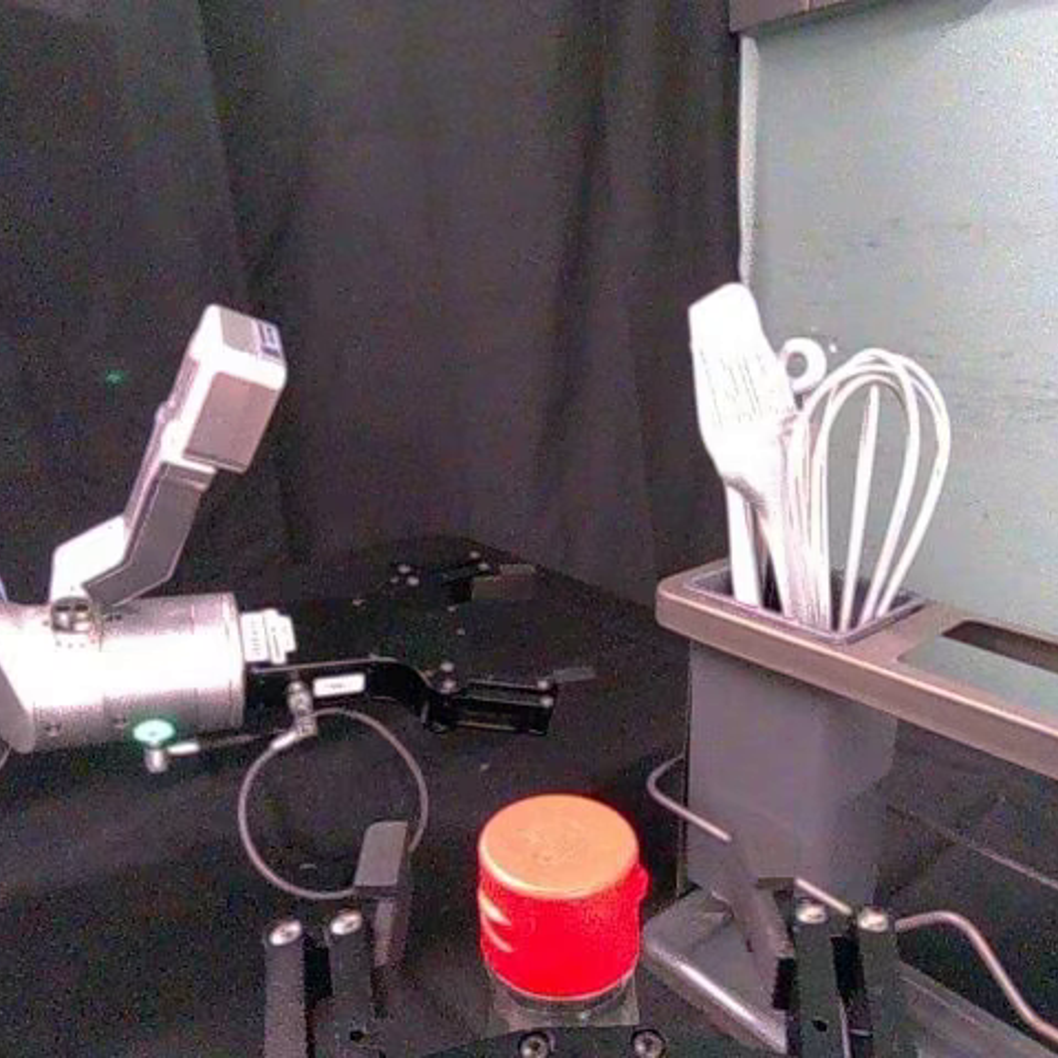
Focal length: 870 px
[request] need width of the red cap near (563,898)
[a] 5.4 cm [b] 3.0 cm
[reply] b
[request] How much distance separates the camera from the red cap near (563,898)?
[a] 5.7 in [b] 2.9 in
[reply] a
